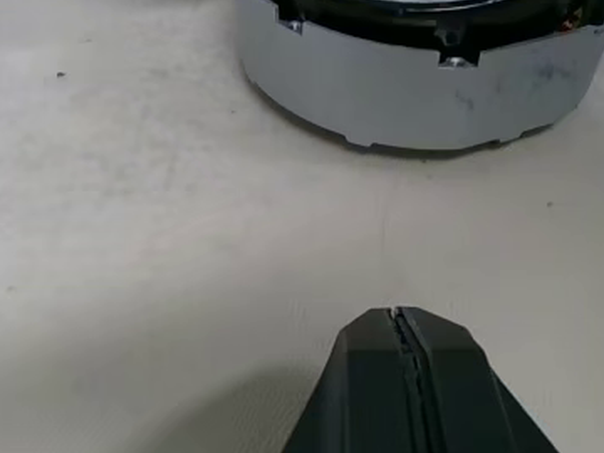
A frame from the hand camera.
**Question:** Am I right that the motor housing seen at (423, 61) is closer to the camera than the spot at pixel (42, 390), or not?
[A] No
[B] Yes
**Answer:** A

